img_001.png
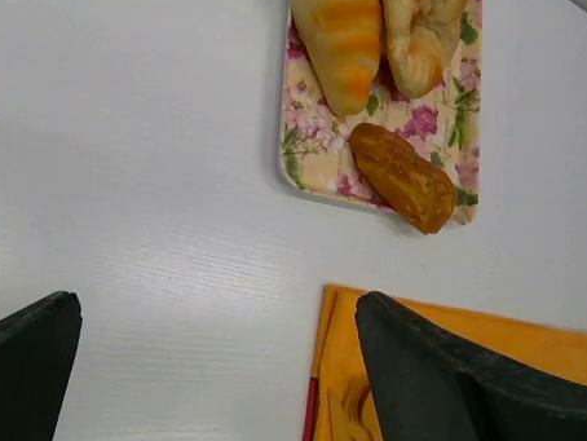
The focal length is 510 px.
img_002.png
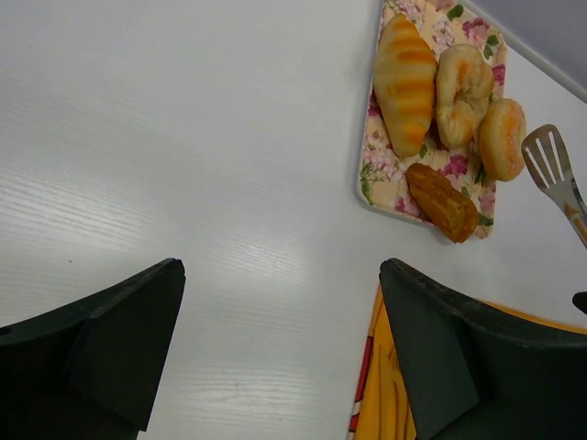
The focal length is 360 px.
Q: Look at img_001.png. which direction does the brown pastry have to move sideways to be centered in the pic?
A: left
